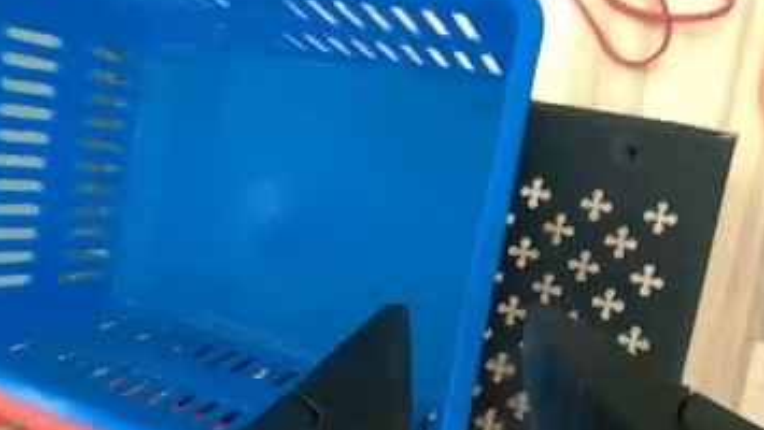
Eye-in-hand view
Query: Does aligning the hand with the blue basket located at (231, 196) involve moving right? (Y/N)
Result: N
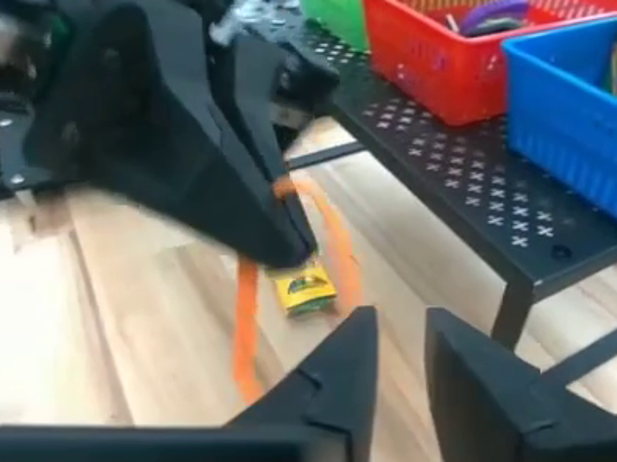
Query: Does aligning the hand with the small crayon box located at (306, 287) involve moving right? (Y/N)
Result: N
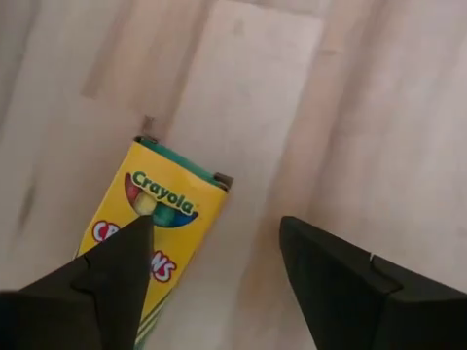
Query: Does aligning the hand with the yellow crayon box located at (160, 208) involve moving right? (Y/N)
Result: N
